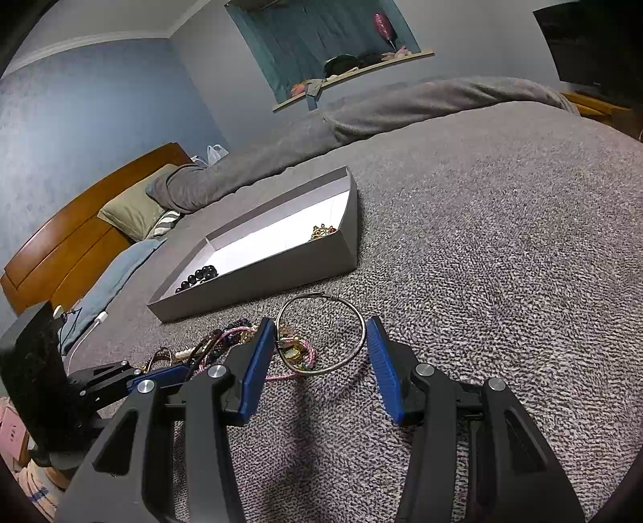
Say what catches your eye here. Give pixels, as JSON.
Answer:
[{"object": "large silver hoop", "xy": [321, 338]}]

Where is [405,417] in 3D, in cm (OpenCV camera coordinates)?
(2.7, 4.7, 6.2)

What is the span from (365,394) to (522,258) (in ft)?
0.401

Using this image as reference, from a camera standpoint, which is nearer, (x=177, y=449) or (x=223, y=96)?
(x=177, y=449)

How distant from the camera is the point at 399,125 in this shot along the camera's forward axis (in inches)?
23.62

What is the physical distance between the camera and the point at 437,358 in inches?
4.26

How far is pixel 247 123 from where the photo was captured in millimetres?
2183

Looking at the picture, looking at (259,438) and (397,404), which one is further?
(259,438)

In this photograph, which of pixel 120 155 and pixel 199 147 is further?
pixel 199 147

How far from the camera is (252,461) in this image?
0.353 ft

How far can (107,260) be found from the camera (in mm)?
1026

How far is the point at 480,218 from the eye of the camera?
161mm

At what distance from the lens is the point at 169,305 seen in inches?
10.38

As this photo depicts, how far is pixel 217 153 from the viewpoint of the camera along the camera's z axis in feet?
6.763

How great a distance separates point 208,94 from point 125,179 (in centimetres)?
145.0

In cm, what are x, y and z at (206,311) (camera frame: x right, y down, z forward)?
(-12.5, 5.4, 25.4)

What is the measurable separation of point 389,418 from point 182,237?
2.748ft

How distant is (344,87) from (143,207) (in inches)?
75.04
